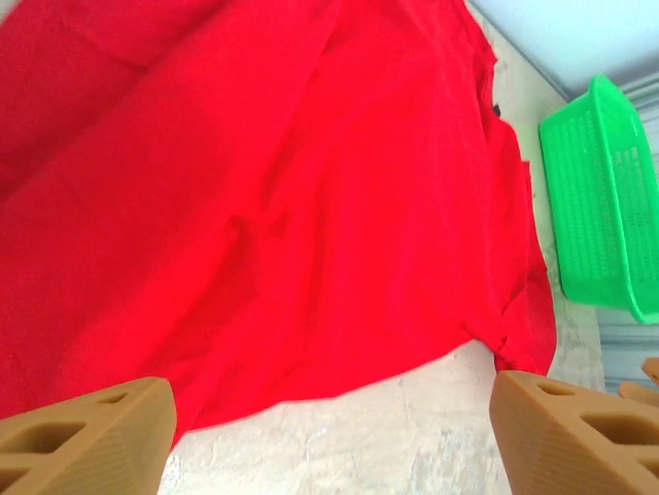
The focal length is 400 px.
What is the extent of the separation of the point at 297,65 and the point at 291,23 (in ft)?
0.109

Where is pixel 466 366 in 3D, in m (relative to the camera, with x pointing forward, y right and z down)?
(0.431, 0.153, 0.131)

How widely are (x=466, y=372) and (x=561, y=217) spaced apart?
1.114ft

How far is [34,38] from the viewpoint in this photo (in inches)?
8.45

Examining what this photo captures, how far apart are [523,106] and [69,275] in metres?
0.667

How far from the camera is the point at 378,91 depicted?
0.340 meters

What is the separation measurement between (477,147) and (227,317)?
341 millimetres

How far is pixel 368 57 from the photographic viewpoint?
339 mm

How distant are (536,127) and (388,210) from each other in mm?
459

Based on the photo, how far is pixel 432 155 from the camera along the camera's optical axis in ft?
1.230

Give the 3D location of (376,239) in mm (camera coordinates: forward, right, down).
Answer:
(337, 43, -4)

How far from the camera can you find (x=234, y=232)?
266 mm

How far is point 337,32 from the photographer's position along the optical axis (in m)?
0.331

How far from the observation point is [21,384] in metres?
0.188

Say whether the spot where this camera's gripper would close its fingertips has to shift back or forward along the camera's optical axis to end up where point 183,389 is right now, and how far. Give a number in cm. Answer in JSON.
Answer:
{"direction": "forward", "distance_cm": 13.7}

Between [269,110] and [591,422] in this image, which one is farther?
[269,110]

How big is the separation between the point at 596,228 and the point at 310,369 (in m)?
0.501

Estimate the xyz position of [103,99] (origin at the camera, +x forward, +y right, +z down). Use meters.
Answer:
(0.230, -0.129, -0.084)

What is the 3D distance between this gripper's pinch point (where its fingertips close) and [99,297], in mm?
166

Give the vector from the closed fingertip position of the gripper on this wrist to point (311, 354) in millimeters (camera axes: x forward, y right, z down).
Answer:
(193, -11, 44)

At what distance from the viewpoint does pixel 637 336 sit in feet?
2.330

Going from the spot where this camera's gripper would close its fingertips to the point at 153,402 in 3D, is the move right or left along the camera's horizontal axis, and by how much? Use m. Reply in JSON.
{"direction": "left", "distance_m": 0.038}

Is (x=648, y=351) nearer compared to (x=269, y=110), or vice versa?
(x=269, y=110)

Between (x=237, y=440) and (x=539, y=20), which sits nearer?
(x=237, y=440)

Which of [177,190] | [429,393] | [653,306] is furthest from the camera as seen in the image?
[653,306]

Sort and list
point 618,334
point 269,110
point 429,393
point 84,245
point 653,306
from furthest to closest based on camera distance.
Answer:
1. point 618,334
2. point 653,306
3. point 429,393
4. point 269,110
5. point 84,245

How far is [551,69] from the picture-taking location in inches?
33.30
